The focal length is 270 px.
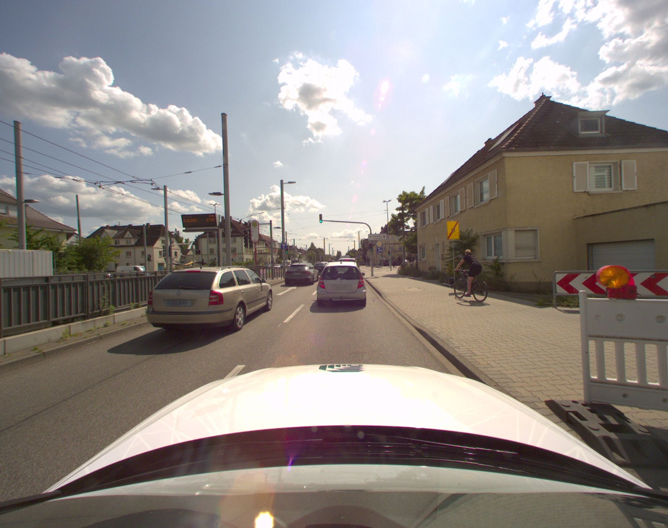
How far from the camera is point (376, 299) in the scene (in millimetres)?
11201

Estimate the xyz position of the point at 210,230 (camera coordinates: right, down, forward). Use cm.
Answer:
(-565, -151, 1244)

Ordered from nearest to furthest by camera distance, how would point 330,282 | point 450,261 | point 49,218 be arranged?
point 330,282 → point 450,261 → point 49,218

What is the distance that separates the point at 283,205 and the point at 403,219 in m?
12.4

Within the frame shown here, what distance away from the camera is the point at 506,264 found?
12.1m

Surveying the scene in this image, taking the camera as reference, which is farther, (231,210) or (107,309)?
(231,210)

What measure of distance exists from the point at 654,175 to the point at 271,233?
21195 mm

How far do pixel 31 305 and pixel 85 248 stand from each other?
122ft

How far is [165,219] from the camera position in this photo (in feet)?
81.8

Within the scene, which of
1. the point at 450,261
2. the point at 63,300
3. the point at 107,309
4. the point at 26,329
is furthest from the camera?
the point at 450,261

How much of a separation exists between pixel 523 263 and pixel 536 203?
2724 millimetres

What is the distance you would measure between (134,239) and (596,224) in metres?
86.2

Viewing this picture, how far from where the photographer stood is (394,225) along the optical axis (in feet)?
95.1

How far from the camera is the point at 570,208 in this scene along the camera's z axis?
39.0 feet

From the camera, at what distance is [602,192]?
11865 millimetres

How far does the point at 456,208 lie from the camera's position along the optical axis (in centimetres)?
1757

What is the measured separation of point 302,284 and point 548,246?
13691 millimetres

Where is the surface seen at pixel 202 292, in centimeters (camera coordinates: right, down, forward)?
(-241, 51, 498)

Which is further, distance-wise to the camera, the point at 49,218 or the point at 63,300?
the point at 49,218

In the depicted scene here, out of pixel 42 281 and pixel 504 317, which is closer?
pixel 42 281

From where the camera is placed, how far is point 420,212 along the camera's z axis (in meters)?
23.8

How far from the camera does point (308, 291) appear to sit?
14.4m

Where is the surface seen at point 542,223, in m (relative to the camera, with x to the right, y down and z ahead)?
(9.34, -1.77, 11.92)
